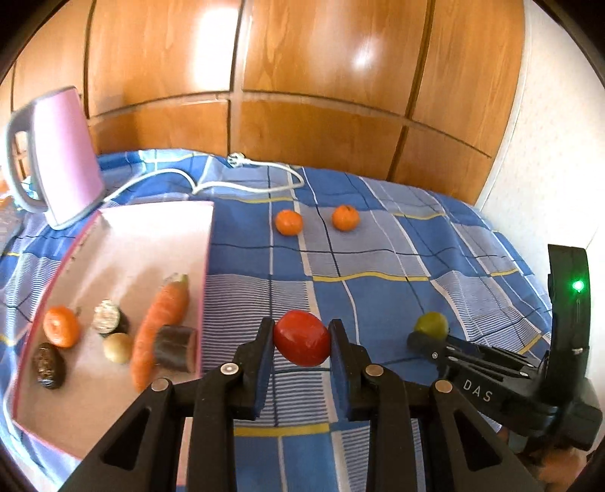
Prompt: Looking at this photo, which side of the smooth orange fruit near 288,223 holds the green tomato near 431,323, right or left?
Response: Right

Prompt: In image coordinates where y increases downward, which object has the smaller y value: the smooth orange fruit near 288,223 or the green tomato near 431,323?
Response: The smooth orange fruit

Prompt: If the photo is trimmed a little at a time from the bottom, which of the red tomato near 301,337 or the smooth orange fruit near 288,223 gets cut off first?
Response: The red tomato

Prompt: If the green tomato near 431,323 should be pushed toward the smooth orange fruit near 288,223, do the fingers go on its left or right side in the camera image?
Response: Right

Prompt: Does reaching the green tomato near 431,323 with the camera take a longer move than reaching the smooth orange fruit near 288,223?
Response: No

